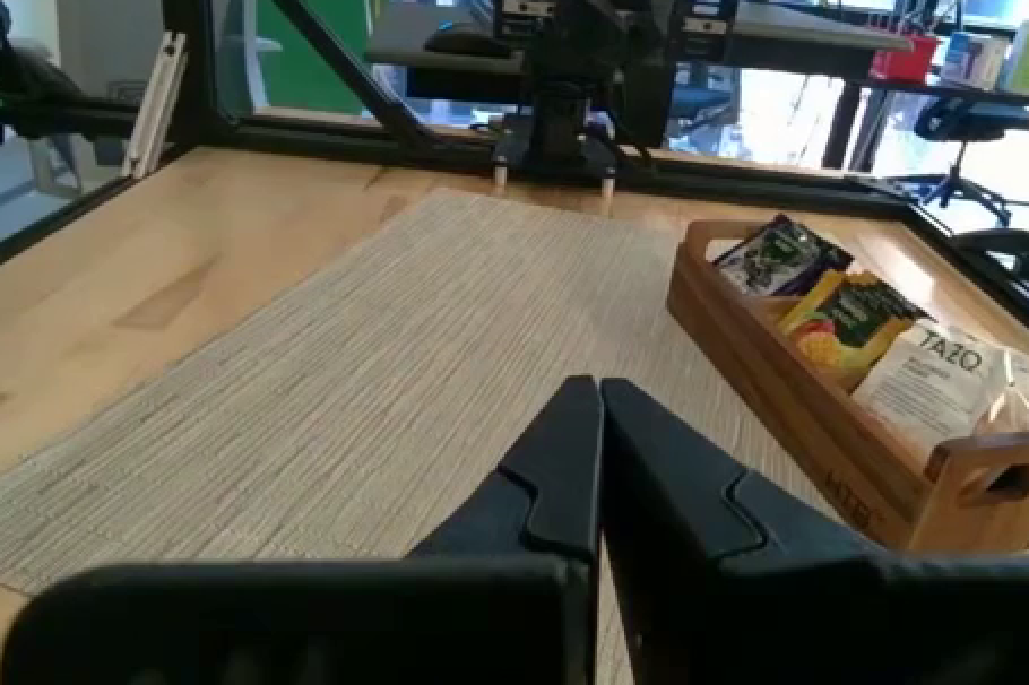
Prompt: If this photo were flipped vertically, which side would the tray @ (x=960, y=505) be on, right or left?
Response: Right.

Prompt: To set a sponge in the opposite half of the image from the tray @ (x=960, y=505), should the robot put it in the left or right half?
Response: Left.

